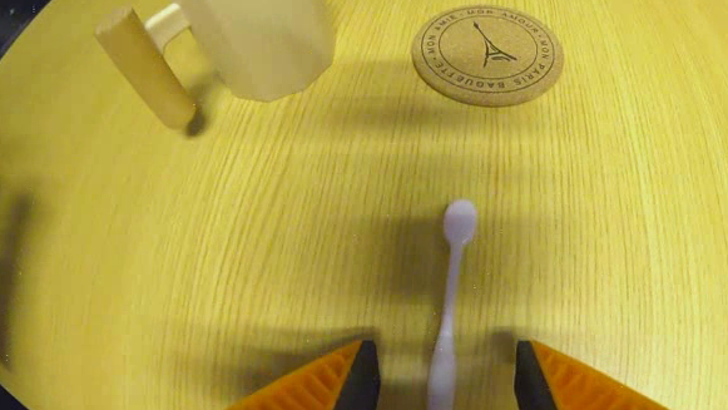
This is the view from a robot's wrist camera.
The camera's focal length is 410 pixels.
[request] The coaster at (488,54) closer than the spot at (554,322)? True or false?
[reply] false
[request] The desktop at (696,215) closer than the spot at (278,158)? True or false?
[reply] true
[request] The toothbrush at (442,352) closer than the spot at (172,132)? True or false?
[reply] true
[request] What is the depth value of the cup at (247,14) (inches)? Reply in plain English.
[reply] In camera coordinates, the cup at (247,14) has a depth of 6.9 in.
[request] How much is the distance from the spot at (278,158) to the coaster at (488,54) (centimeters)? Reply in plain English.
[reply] The Euclidean distance from the spot at (278,158) to the coaster at (488,54) measures 14.0 cm.
